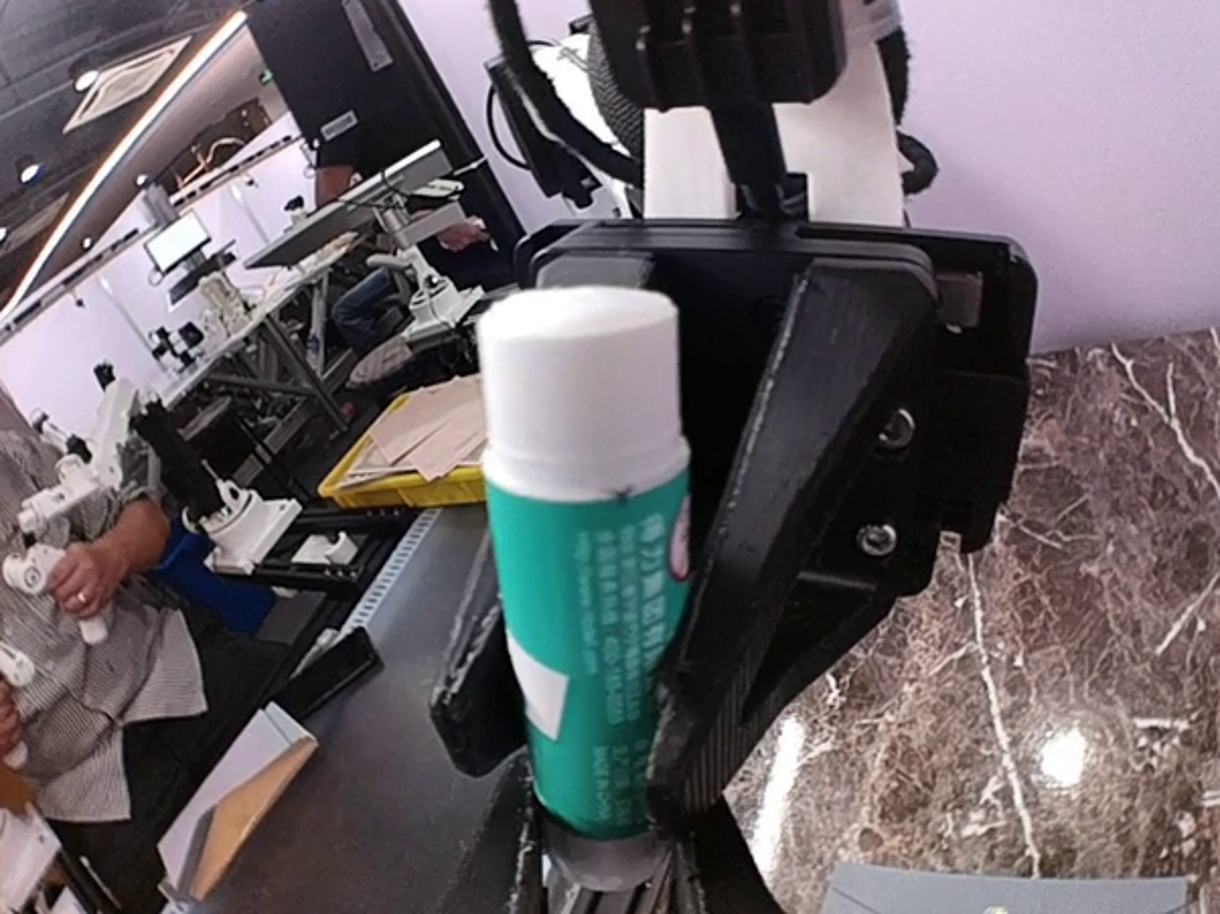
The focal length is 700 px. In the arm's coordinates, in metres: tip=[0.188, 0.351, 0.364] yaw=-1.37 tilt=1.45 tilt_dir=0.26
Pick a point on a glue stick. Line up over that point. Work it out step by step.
Glue stick: pixel (582, 611)
Where the gripper would land: (605, 781)
Offset right in the image ≈ 0.017 m (as if seen from straight overhead; perspective puts the point's pixel left of the landing spot)
Offset up in the image ≈ -0.008 m (as if seen from straight overhead; perspective puts the point's pixel above the landing spot)
Image right, in the arm's axes = (cos(yaw), sin(yaw)) = (cos(-1.37), sin(-1.37)) = (0.199, -0.980)
Image up, in the arm's axes = (-sin(yaw), cos(yaw)) = (0.980, 0.199)
Move = offset right × image right + offset up × image up = 0.017 × (0.199, -0.980) + (-0.008) × (0.980, 0.199) = (-0.004, -0.018) m
Target = tip + move = (0.188, 0.351) + (-0.004, -0.018) = (0.184, 0.333) m
Distance to move = √((-0.004)² + (-0.018)²) = 0.018 m
Lined up before moving (within 0.02 m)? 0.018 < 0.02, so yes
